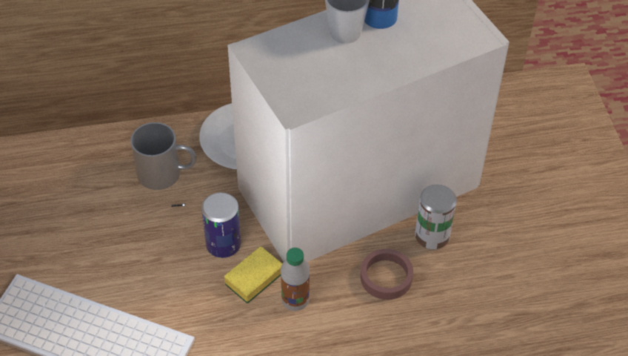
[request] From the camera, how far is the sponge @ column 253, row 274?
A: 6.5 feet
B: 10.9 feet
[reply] A: 6.5 feet
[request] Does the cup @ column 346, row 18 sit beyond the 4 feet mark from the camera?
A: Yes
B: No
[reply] A: Yes
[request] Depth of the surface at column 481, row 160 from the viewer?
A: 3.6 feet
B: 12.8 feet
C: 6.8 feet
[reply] C: 6.8 feet
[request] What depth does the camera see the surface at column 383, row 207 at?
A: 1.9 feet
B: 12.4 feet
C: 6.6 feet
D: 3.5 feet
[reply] C: 6.6 feet
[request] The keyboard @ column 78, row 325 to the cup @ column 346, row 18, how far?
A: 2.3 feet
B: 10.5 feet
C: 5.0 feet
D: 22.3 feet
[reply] A: 2.3 feet
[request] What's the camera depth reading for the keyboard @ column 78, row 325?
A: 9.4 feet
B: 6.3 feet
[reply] B: 6.3 feet
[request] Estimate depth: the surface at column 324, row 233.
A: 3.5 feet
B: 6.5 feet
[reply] B: 6.5 feet
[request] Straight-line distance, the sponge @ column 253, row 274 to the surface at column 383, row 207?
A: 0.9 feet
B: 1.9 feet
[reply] A: 0.9 feet
